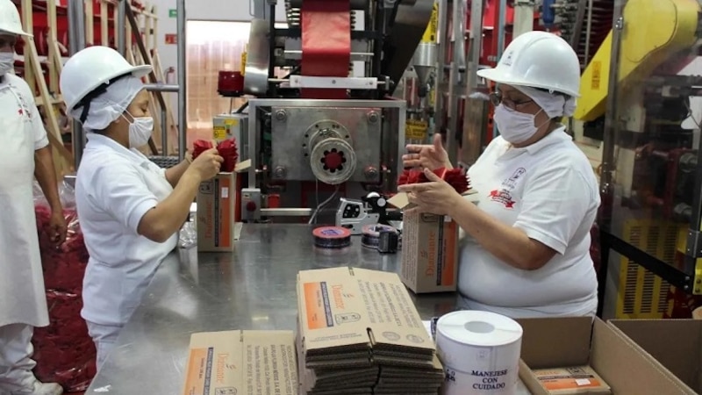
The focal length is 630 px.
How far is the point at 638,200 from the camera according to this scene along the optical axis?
2.56 meters

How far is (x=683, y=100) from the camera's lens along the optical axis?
2.33 metres

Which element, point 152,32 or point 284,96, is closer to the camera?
point 284,96

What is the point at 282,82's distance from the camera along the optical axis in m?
2.94

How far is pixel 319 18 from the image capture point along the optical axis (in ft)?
9.20

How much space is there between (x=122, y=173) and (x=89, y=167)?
12 centimetres

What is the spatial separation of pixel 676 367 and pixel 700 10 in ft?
4.28

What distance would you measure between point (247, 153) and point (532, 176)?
5.04 feet

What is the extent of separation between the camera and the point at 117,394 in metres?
1.27

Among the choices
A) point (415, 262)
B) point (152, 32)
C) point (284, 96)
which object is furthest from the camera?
point (152, 32)

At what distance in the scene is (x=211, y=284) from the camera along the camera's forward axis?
1945mm

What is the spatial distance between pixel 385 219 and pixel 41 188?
5.28ft

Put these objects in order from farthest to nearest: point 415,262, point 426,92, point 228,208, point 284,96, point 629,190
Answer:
1. point 426,92
2. point 284,96
3. point 629,190
4. point 228,208
5. point 415,262

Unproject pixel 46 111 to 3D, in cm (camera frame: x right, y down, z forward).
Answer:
(-216, -61, 445)

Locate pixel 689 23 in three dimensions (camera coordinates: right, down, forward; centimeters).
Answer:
(120, -62, 223)

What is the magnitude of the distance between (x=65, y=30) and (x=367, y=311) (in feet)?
17.3

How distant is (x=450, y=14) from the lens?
18.7 ft

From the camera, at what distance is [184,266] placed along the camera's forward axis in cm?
209

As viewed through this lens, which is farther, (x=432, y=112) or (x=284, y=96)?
(x=432, y=112)

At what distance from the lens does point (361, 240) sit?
242 centimetres

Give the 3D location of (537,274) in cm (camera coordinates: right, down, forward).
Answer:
(49, 20, 164)

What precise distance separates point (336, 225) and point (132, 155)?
0.92 meters

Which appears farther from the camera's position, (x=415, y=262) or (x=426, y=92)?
(x=426, y=92)
